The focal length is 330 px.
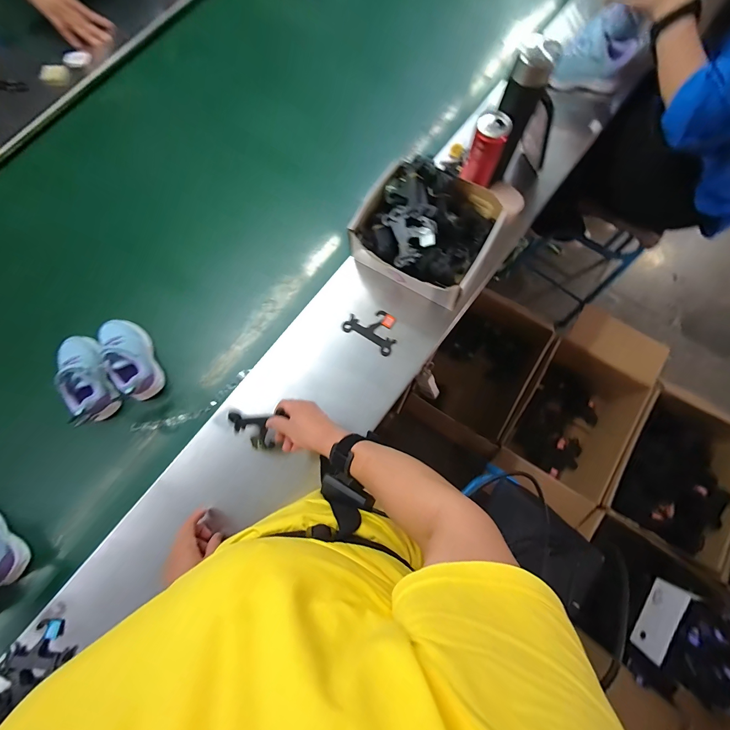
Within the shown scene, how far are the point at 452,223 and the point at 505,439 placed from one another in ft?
2.33

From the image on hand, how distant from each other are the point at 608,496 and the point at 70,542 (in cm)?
129.3

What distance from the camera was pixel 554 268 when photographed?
4.473ft

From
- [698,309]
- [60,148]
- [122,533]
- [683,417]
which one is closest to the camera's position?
[122,533]

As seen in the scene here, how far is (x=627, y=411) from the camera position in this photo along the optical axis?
107.9 centimetres

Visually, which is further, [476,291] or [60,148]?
[60,148]

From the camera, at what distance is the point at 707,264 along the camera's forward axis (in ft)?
4.80

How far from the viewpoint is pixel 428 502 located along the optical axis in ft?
1.01

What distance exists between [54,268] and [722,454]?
2104 mm

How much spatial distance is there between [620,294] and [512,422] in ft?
2.98

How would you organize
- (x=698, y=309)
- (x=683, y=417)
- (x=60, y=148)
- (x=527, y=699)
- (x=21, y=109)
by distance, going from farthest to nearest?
(x=698, y=309) > (x=683, y=417) > (x=60, y=148) > (x=21, y=109) > (x=527, y=699)

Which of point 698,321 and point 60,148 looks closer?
point 60,148

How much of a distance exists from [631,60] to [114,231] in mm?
1427

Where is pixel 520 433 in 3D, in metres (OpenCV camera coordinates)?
(0.589, 0.257, 1.254)

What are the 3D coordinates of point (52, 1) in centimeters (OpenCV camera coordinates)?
(-67.0, -77.8, 71.0)

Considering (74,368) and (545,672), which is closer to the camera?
(545,672)

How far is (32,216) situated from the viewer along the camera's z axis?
86.8 cm

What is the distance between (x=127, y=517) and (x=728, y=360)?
193.3cm

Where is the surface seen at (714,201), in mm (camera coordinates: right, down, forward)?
(750, -350, 711)

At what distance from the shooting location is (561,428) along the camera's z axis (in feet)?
3.92

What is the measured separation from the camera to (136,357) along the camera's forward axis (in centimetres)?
58.1

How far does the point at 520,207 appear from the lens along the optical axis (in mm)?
646

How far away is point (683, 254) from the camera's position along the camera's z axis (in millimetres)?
1501
